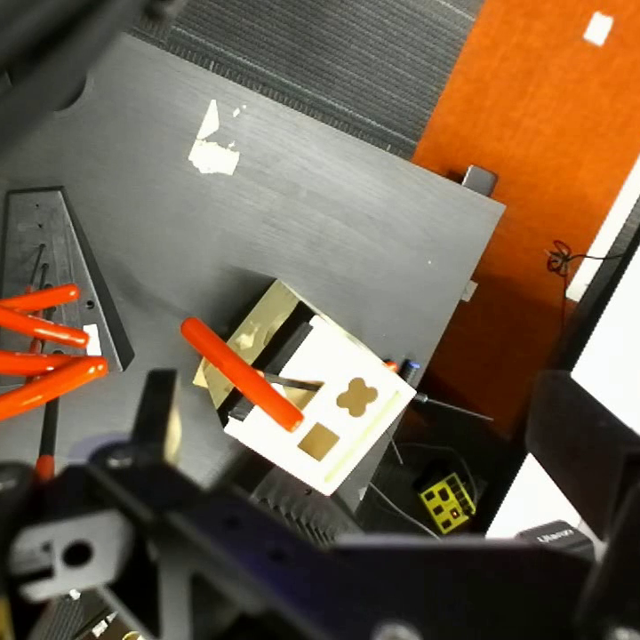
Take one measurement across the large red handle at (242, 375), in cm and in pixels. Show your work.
True span ≈ 12.6 cm
Endpoints: (183, 322), (297, 426)
Span in the image = sqrt((297 - 183)^2 + (426 - 322)^2) = 154 px
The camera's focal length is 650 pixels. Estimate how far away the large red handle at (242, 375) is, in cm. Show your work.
Distance from the camera = focal length * true span / span in the image = 650 * 12.6 / 154 = 53.2 cm
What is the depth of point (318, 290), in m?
0.757
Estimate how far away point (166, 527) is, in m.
0.093
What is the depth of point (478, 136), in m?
1.602
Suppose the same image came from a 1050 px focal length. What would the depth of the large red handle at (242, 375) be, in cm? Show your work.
Distance from the camera = focal length * true span / span in the image = 1050 * 12.6 / 154 = 85.9 cm
